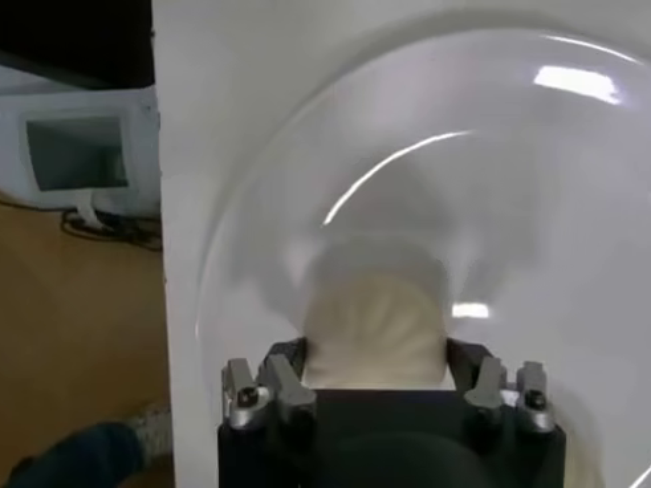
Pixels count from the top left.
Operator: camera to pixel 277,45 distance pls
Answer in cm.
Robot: I'd estimate 24.8 cm.
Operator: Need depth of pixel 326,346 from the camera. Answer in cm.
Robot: It's roughly 22.7 cm from the lens.
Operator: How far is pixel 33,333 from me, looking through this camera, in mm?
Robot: 1108 mm from the camera.
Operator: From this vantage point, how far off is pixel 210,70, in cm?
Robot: 25.3 cm, roughly.
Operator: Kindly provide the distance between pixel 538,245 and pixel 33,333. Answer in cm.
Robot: 122.6 cm
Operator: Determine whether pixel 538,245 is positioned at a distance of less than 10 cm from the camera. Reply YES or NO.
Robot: NO
